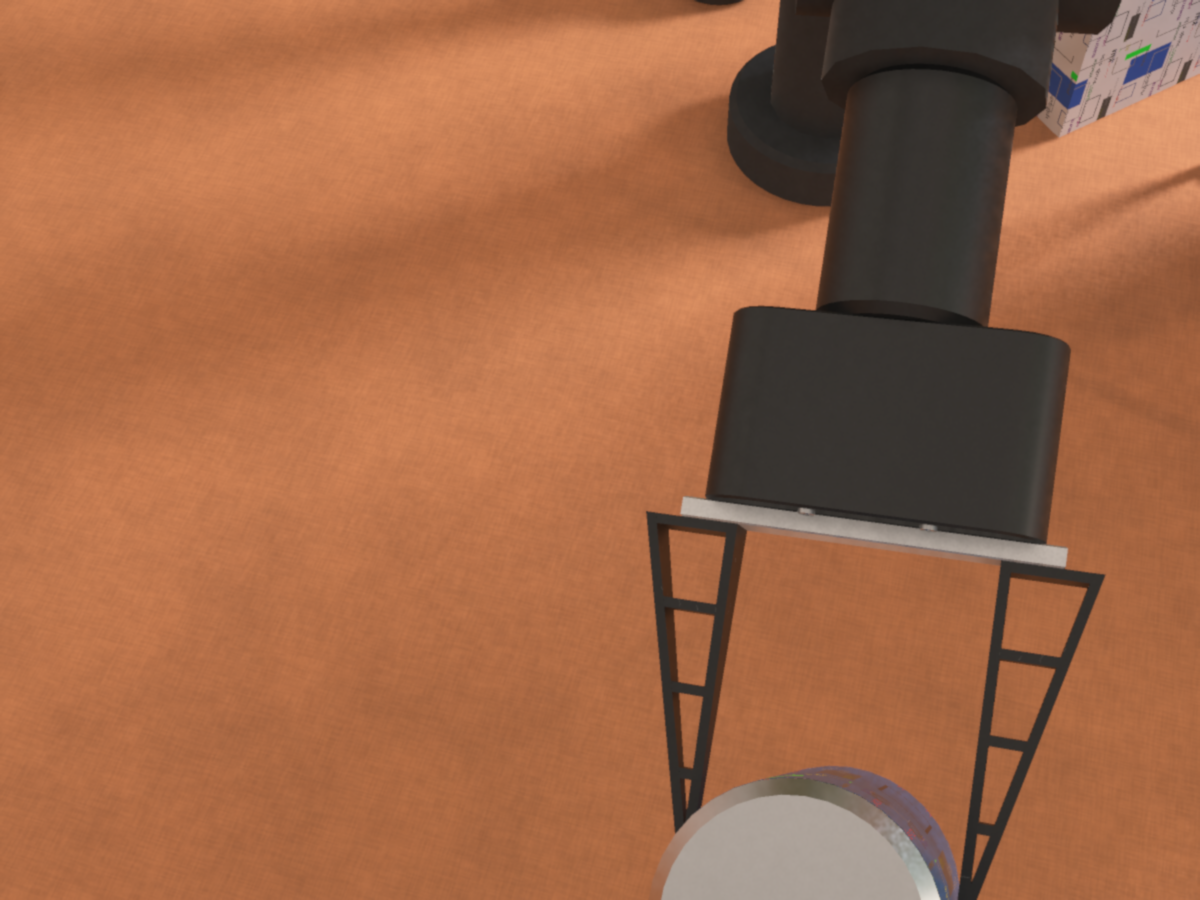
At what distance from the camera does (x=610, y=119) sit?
3.023 ft

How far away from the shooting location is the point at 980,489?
410mm

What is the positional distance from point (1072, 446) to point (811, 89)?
241mm

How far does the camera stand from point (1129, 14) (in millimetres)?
842

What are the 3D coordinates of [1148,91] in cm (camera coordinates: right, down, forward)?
(33.3, -21.7, 91.6)

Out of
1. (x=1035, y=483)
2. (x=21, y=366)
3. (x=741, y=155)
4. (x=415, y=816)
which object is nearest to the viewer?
(x=1035, y=483)

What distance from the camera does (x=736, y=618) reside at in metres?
0.73

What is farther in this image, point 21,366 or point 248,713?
point 21,366

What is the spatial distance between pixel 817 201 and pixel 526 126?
18.5cm

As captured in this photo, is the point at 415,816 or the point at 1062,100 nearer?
the point at 415,816

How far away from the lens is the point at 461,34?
0.97 metres

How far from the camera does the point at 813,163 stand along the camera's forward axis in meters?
0.85

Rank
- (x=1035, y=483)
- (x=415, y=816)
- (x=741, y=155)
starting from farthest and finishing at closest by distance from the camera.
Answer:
(x=741, y=155), (x=415, y=816), (x=1035, y=483)

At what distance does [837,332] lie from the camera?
0.43 m

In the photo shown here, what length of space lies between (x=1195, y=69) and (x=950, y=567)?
15.44 inches

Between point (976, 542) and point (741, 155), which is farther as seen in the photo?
point (741, 155)

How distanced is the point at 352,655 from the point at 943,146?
16.27 inches

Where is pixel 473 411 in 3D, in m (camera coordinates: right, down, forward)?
(-0.067, -0.020, 0.803)

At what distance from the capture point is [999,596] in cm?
41.5

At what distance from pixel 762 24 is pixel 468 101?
0.20 metres

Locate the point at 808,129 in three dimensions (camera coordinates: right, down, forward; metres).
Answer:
(0.119, -0.182, 0.859)

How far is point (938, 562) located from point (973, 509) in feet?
1.13

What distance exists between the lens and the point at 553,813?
679 millimetres
